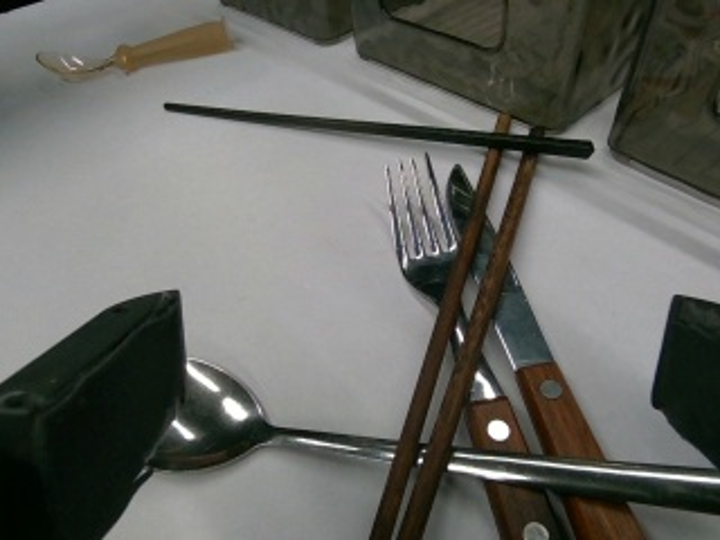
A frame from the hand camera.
Operator: As seen in the photo, which lies farther from the camera: the point at (399, 262) or the metal spoon near (217, 424)?
Robot: I think the point at (399, 262).
Operator: distance from camera to the fork near (417, 230), in mm?
Robot: Depth: 198 millimeters.
Operator: Tell me how far into the scene the wooden-handled knife near (525, 343) sits, measured from the camera. In mm, please.
Robot: Roughly 152 millimeters from the viewpoint.
Operator: How far into the scene is the point at (437, 379), counting from the camera, in mm?
Robot: Roughly 153 millimeters.
Operator: Depth estimate for the small tan-handled spoon near (133, 55), please. In mm, please.
Robot: Roughly 334 millimeters from the viewpoint.
Operator: What depth would a depth sensor at the camera report for the point at (115, 318), in mm?
Robot: About 76 millimeters from the camera.
